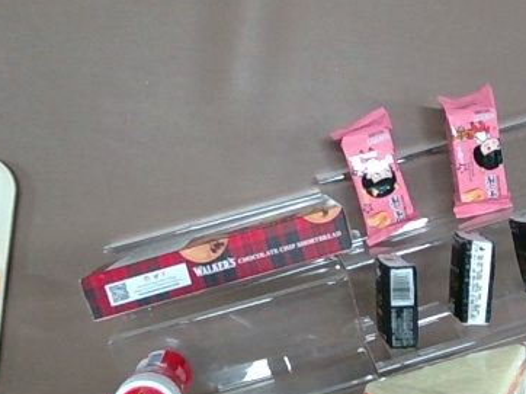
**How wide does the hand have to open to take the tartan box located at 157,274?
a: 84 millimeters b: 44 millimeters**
b

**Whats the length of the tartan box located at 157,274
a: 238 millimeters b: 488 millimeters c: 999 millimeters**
a

